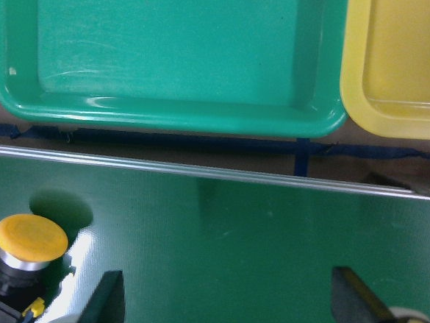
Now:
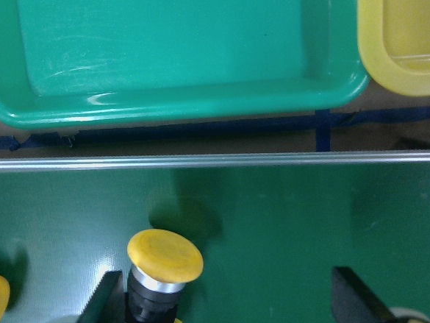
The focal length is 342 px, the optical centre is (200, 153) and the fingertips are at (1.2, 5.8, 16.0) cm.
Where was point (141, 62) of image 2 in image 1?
[144, 73]
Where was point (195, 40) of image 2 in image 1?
[196, 60]
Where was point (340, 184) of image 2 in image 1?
[318, 206]
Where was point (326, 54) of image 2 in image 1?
[312, 89]
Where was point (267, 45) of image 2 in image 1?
[261, 73]
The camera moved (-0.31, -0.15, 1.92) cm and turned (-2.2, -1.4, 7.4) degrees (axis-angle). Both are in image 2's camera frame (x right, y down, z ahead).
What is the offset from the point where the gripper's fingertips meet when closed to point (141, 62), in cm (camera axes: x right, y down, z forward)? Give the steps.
In image 1: (144, 73)
Lens distortion: small
Corrected for the turn = (144, 73) rotated by (2.2, 1.4, -7.4) degrees = (141, 67)
Disparity in y = 67 - 62 = 5 px, too small to triangulate
Depth ≈ 23.7 cm
Right of the camera = (x - centre x) × depth / focal length = (141 - 200) × 23.7 / 342 = -4.1 cm
Down from the camera = (y - centre y) × depth / focal length = (62 - 153) × 23.7 / 342 = -6.3 cm
Offset = (right, down, depth) - fingertips = (-4.1, -6.3, 23.7) - (1.2, 5.8, 16.0) = (-5.3, -12.1, 7.7) cm
Between the fingers? no
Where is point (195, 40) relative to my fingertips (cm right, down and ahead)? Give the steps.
In image 1: (196, 60)
Lens distortion: small
Corrected for the turn = (196, 60) rotated by (2.2, 1.4, -7.4) degrees = (191, 47)
Disparity in y = 47 - 40 = 7 px, too small to triangulate
Depth ≈ 23.2 cm
Right of the camera = (x - centre x) × depth / focal length = (195 - 200) × 23.2 / 342 = -0.3 cm
Down from the camera = (y - centre y) × depth / focal length = (40 - 153) × 23.2 / 342 = -7.7 cm
Offset = (right, down, depth) - fingertips = (-0.3, -7.7, 23.2) - (1.2, 5.8, 16.0) = (-1.5, -13.5, 7.2) cm
Between the fingers? no
